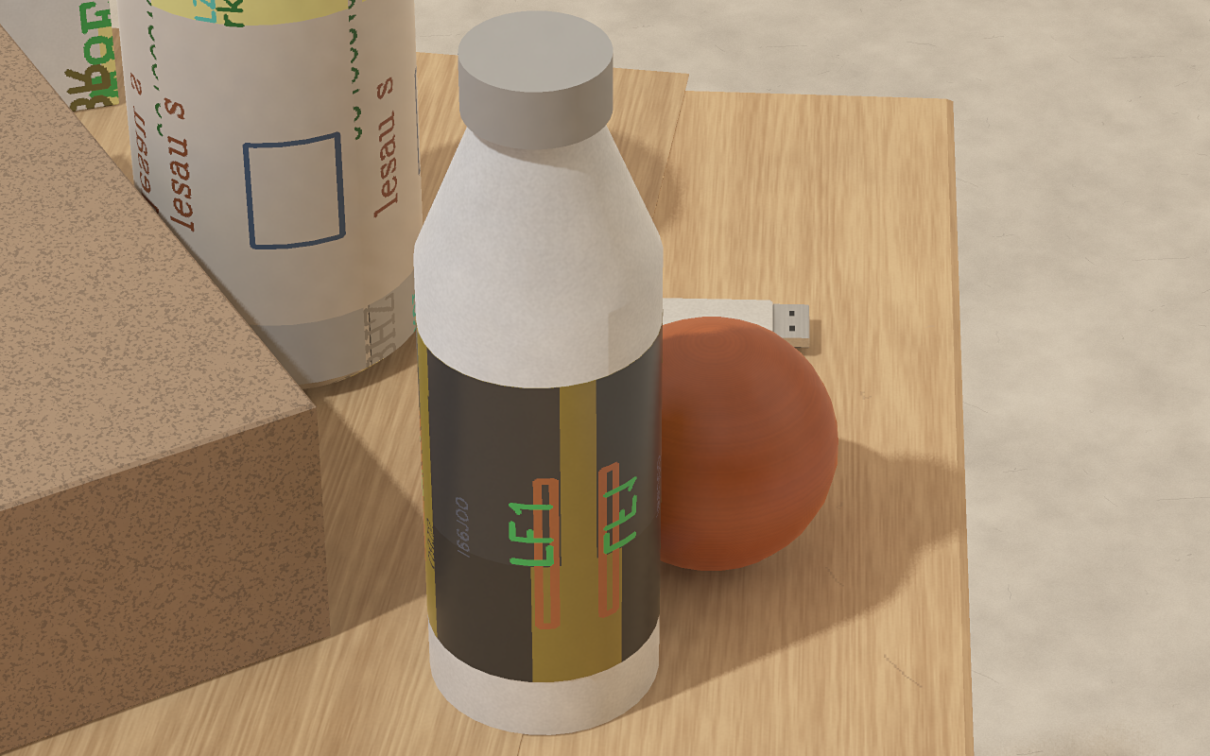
Of point (x=113, y=10) and the bottle at (x=540, y=391), the one with the larger depth is point (x=113, y=10).
The picture puts the ball at (x=739, y=443) at a depth of 31 inches.
From the lens, point (x=1074, y=368) is about 80 inches away.
The ball at (x=739, y=443) and point (x=113, y=10) are 64 inches apart.
The z-distance from the camera to point (x=172, y=351) is 30 inches.
Of point (x=1209, y=588) and point (x=203, y=222), the more remote from the camera is point (x=1209, y=588).
